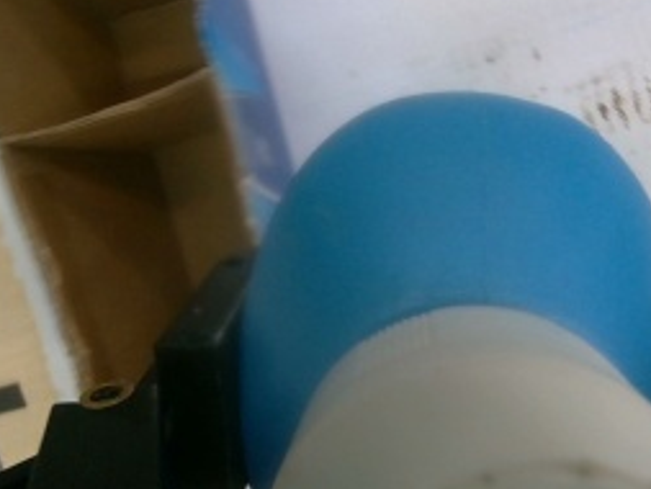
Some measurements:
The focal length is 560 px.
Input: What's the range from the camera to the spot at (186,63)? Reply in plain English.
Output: Its depth is about 39.8 cm.
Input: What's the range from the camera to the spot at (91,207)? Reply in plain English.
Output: Its depth is about 30.7 cm.
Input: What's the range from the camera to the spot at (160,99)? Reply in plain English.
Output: Its depth is about 24.6 cm.
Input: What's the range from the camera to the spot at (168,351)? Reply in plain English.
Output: Its depth is about 7.8 cm.
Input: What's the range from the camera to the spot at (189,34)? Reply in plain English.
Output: Its depth is about 39.6 cm.
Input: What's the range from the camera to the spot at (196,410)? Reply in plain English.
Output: Its depth is about 7.9 cm.
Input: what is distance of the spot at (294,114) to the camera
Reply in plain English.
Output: 39.5 cm from the camera.
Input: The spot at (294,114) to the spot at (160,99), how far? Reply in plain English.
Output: About 15.9 cm, straight-line.
